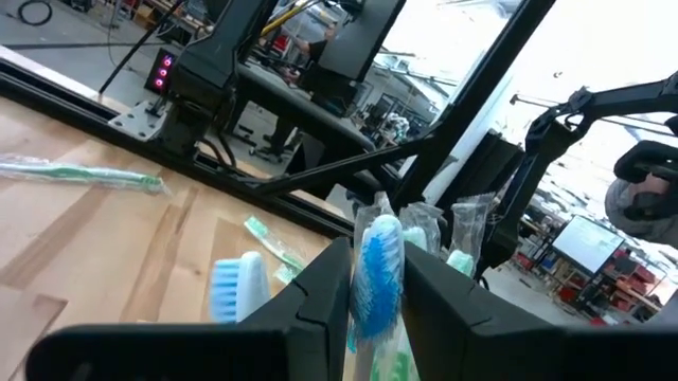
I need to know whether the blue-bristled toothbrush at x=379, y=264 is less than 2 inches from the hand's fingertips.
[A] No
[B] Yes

[B] Yes

